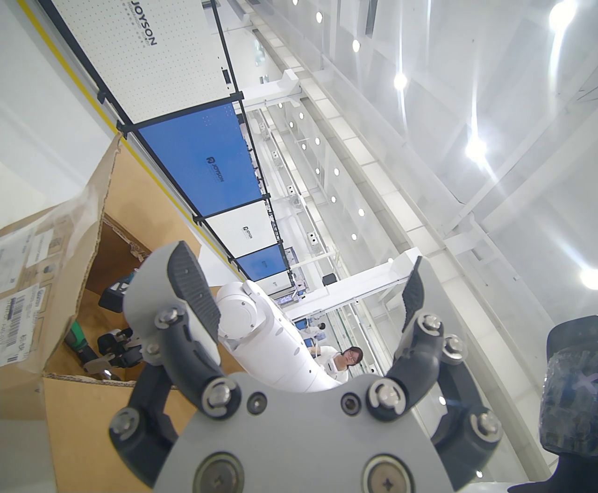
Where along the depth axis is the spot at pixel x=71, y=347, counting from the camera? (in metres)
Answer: 0.28 m
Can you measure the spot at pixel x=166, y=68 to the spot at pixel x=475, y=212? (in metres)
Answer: 5.24 m
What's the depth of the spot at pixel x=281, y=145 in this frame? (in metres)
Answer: 8.10 m
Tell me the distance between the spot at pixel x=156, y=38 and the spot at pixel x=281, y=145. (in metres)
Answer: 6.86 m
